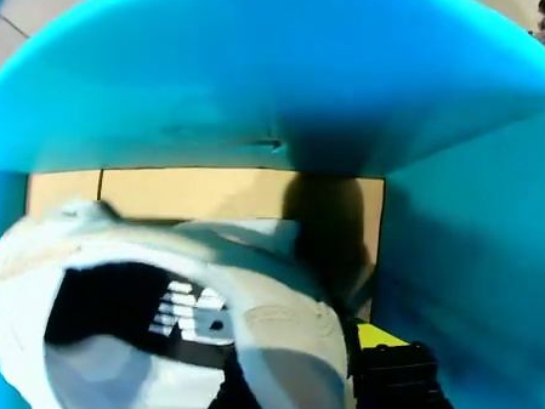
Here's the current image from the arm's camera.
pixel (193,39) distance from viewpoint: 41 millimetres
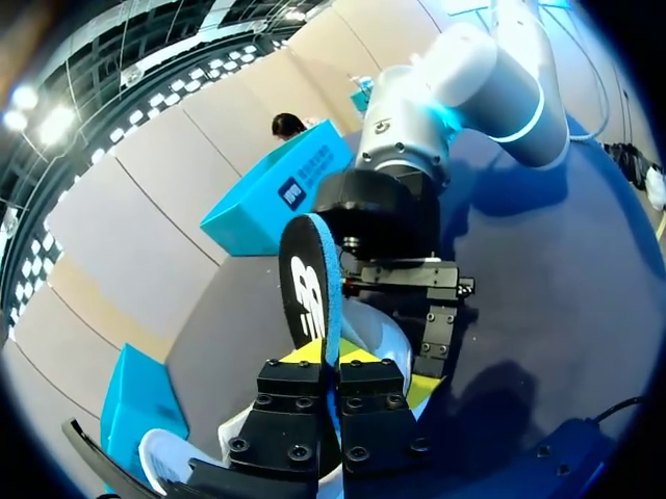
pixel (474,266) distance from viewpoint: 196 millimetres
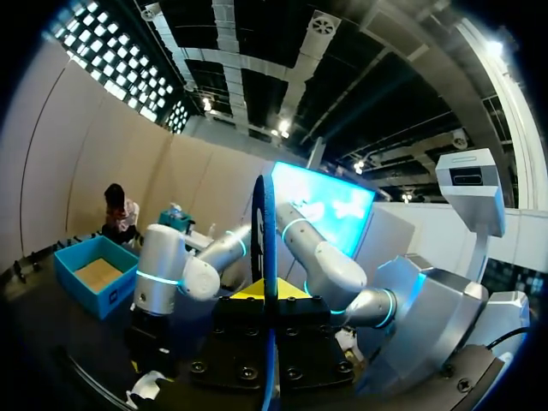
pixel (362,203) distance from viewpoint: 1474 millimetres
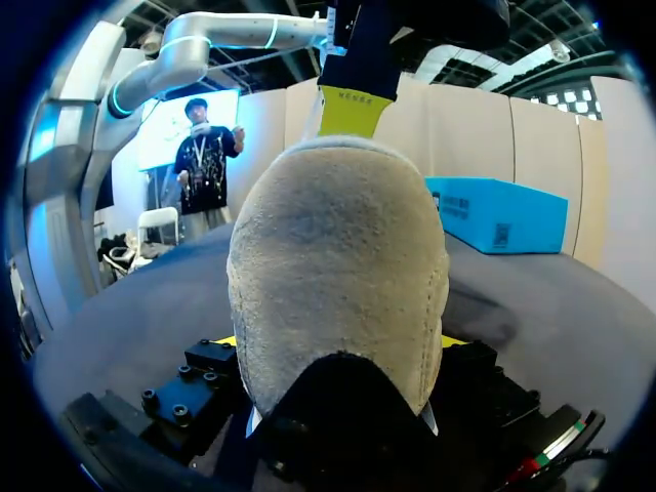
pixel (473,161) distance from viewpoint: 1510 millimetres
